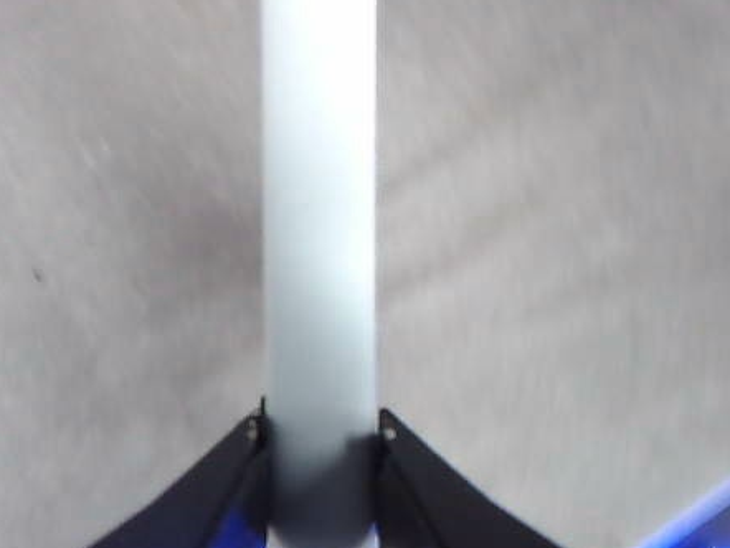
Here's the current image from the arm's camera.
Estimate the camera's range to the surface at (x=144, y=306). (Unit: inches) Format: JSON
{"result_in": 13.4}
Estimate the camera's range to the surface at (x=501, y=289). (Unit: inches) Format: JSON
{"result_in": 13.6}
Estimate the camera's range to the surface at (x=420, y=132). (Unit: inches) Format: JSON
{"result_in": 14.6}
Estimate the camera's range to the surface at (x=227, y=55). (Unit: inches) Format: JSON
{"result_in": 15.2}
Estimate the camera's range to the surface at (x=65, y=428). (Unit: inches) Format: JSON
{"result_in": 12.7}
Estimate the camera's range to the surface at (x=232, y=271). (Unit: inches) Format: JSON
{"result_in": 13.7}
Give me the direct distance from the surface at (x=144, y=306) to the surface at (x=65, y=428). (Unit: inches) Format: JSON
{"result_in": 2.5}
